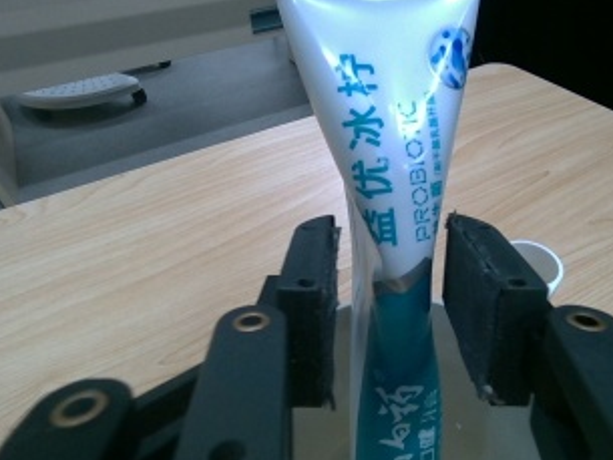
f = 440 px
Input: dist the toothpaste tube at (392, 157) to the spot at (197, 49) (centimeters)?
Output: My estimate is 132.5 cm.
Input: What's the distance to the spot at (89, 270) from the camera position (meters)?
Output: 0.290 m, roughly.
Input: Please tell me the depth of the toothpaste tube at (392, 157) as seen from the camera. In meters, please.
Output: 0.079 m from the camera.
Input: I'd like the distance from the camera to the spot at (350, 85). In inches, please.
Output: Its depth is about 3.0 in.
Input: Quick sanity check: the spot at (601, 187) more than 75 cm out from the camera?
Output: No.
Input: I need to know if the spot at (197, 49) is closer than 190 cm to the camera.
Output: Yes.
